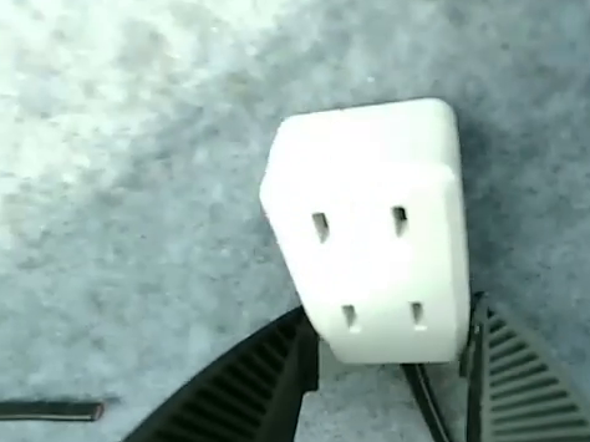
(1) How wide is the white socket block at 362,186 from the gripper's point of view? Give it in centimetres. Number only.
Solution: 3.0
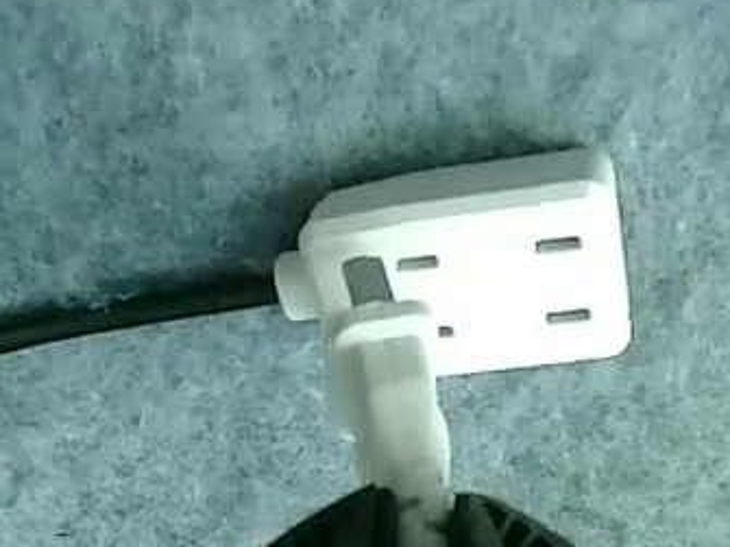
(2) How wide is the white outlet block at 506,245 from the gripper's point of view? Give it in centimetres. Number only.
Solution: 3.3
